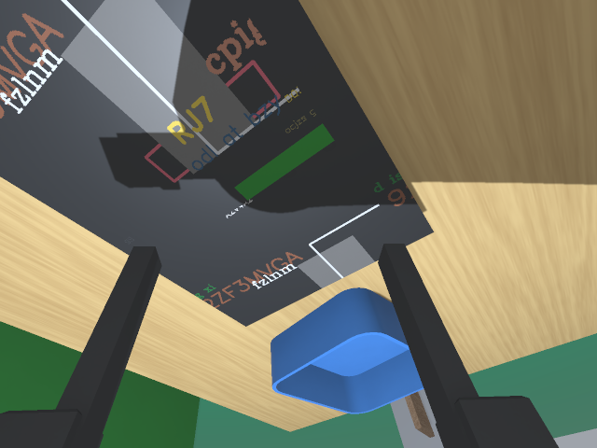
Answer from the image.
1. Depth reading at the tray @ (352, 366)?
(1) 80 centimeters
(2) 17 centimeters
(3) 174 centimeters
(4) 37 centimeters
4
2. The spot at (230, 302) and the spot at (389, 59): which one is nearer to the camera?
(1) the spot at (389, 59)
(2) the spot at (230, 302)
1
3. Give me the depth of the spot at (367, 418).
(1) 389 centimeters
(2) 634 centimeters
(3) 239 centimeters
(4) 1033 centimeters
3
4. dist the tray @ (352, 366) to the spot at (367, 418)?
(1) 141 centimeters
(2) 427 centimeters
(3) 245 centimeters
3
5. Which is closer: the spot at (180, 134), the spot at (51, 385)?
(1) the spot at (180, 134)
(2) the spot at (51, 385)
1
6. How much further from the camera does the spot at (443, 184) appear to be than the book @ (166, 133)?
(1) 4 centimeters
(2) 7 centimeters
2
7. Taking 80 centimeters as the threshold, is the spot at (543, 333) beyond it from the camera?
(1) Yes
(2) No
2
